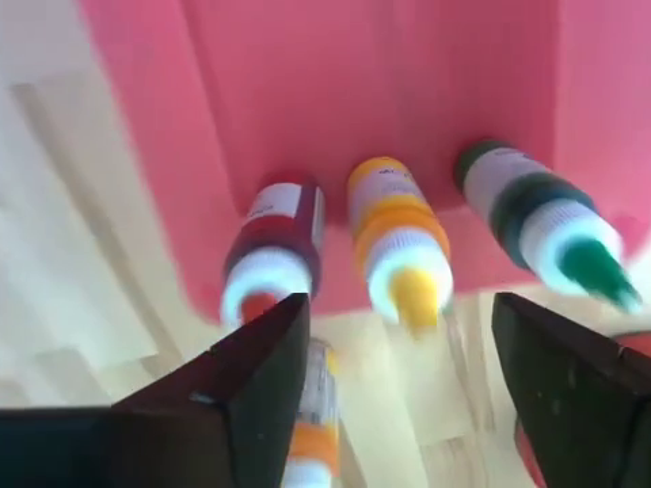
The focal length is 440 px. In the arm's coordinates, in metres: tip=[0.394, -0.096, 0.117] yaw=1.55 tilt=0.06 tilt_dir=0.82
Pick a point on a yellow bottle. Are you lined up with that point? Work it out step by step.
Yellow bottle: pixel (400, 237)
Going straight down, the gripper lands at: (399, 266)
Error right in the picture ≈ 0.001 m
Error up in the picture ≈ 0.006 m
Picture right, in the arm's axes = (cos(yaw), sin(yaw)) = (cos(1.55), sin(1.55)) = (0.021, 1.000)
Picture up, in the arm's axes = (-sin(yaw), cos(yaw)) = (-1.000, 0.021)
Move = error right · picture right + error up · picture up = 0.001 · (0.021, 1.000) + 0.006 · (-1.000, 0.021) = (-0.006, 0.001) m
Goal = tip + move = (0.394, -0.096) + (-0.006, 0.001) = (0.388, -0.095) m
Length of the move = √((-0.006)² + 0.001²) = 0.006 m
Lined up (within 0.02 m)? 0.006 < 0.02, so yes
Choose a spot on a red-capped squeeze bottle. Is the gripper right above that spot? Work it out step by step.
Red-capped squeeze bottle: pixel (273, 256)
Going straight down, the gripper lands at: (399, 266)
Error right in the picture ≈ -0.040 m
Error up in the picture ≈ 0.001 m
Picture right, in the arm's axes = (cos(yaw), sin(yaw)) = (cos(1.55), sin(1.55)) = (0.021, 1.000)
Picture up, in the arm's axes = (-sin(yaw), cos(yaw)) = (-1.000, 0.021)
Move = error right · picture right + error up · picture up = -0.040 · (0.021, 1.000) + 0.001 · (-1.000, 0.021) = (-0.002, -0.040) m
Goal = tip + move = (0.394, -0.096) + (-0.002, -0.040) = (0.392, -0.136) m
Length of the move = √((-0.002)² + (-0.040)²) = 0.040 m
Lined up (within 0.02 m)? 0.040 ≥ 0.02, so no
